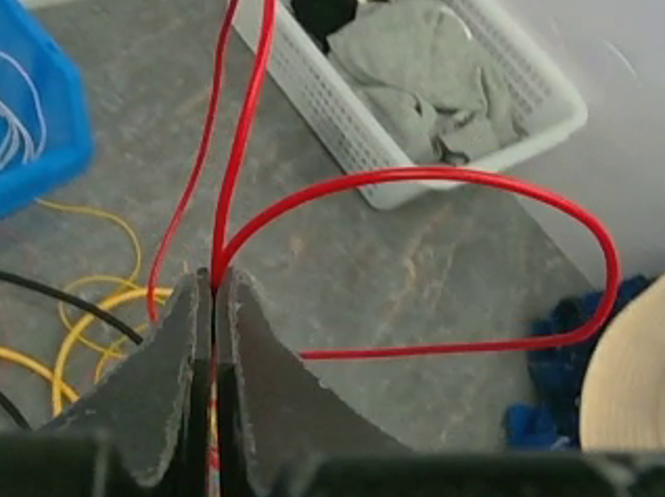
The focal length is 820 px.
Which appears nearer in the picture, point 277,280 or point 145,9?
point 277,280

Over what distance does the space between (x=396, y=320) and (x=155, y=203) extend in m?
0.233

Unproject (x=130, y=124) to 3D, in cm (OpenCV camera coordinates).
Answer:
(-18.4, -11.3, 72.7)

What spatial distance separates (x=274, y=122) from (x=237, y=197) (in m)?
0.110

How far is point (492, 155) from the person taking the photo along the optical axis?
74.6cm

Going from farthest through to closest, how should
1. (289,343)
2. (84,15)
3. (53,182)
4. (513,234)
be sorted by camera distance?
(513,234)
(84,15)
(289,343)
(53,182)

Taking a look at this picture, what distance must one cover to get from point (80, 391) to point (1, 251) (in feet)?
0.419

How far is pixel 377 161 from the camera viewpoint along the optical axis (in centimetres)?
72.8

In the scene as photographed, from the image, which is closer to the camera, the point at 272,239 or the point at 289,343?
the point at 289,343

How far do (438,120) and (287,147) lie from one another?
0.500ft

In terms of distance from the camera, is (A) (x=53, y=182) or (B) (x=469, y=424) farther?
(B) (x=469, y=424)

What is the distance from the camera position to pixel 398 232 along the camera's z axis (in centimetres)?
79.3

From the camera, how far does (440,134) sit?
0.811 m

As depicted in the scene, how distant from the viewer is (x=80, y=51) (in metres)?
0.748

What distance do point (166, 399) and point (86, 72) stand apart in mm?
707

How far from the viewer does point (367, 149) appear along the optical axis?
732mm

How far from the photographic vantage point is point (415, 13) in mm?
838

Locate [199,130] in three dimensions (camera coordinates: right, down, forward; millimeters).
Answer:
(-125, -111, 756)

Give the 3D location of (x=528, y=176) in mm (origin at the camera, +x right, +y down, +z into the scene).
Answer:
(211, -81, 927)

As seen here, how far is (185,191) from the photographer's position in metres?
0.713

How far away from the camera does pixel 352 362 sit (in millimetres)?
694

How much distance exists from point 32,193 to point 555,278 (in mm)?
513

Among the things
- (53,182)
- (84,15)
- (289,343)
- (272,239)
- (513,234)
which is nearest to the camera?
(53,182)
